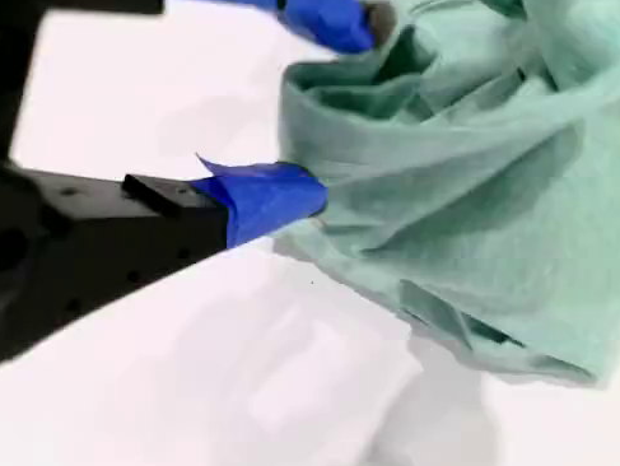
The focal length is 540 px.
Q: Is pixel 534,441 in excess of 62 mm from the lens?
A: Yes.
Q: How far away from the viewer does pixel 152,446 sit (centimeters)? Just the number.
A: 25.6
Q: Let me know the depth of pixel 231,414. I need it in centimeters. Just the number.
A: 22.8
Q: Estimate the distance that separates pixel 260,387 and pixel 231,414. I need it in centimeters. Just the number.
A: 1.9
